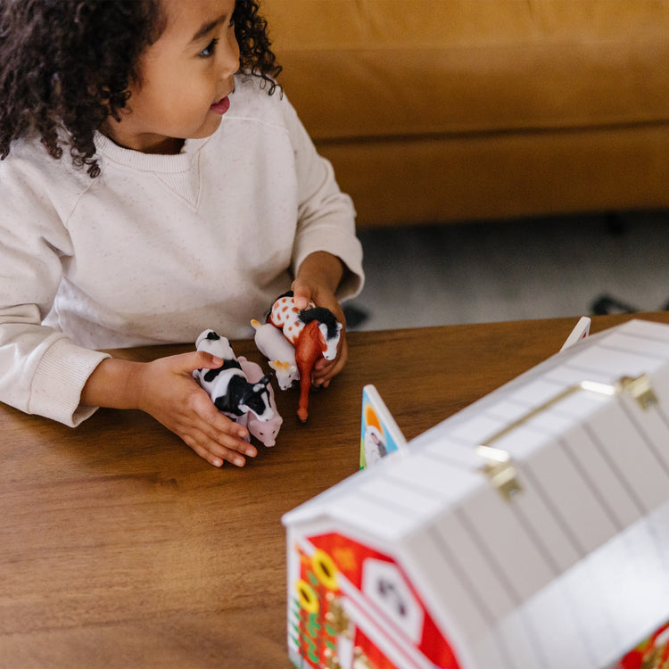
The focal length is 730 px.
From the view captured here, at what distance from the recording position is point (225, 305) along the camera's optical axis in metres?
0.91

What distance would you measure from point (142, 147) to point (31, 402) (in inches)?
12.3

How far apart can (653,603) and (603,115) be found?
1.35 m

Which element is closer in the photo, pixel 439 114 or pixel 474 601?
pixel 474 601

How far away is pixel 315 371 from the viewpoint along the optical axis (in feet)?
2.27

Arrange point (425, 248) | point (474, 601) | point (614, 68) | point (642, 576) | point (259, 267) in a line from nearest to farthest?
point (474, 601) → point (642, 576) → point (259, 267) → point (614, 68) → point (425, 248)

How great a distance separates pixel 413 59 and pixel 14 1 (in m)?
0.89

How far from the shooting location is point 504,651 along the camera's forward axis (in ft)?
1.05

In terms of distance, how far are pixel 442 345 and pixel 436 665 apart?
16.5 inches

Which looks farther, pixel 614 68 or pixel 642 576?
pixel 614 68

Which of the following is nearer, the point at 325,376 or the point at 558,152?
the point at 325,376

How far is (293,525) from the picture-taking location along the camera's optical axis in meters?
0.40

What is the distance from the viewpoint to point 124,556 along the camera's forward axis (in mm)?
546

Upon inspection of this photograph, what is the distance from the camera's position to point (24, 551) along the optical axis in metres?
0.55

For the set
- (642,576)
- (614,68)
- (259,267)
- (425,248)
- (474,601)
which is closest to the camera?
(474,601)

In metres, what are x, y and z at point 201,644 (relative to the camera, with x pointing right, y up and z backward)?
(-0.09, -0.21, -0.49)

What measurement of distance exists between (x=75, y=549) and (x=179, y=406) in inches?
5.7

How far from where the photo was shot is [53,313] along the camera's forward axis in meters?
0.94

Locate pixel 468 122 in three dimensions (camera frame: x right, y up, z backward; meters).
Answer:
(0.28, 0.43, -1.49)

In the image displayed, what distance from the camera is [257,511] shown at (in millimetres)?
580

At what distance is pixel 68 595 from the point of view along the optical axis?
0.52 m

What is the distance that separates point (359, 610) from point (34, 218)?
53cm

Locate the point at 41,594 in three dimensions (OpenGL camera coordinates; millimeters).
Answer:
(-210, -186, -521)
